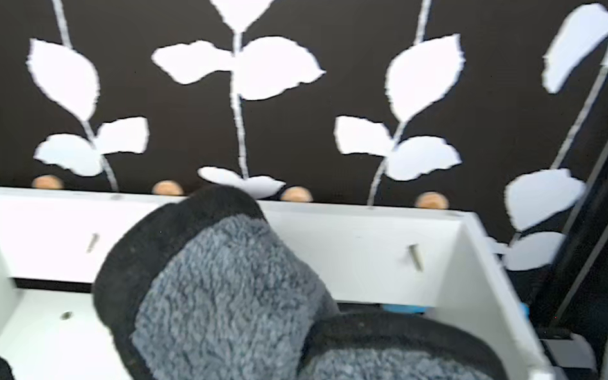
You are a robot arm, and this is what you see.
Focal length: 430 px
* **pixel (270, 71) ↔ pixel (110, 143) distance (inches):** 9.1
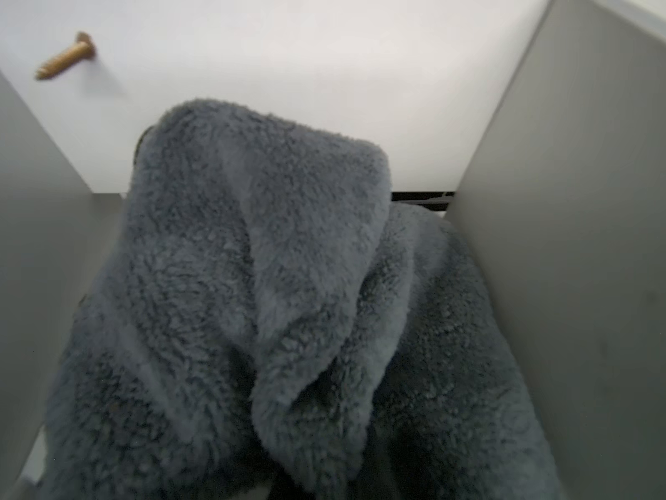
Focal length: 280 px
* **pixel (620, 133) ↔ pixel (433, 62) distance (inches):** 2.1
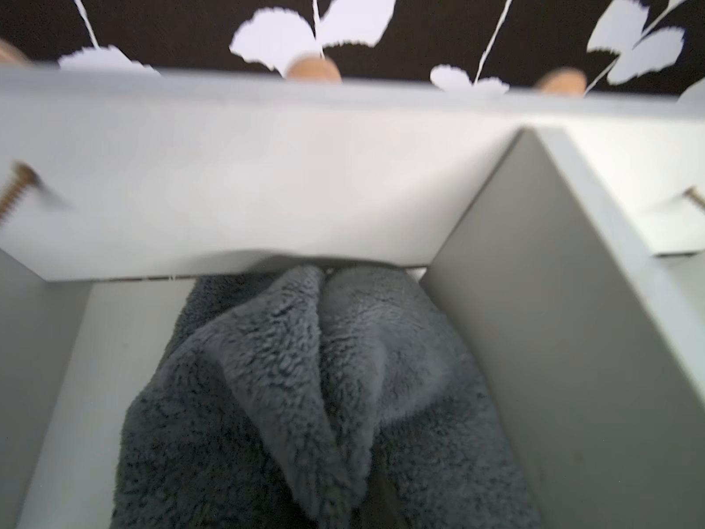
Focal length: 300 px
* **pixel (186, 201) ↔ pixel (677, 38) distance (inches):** 23.6
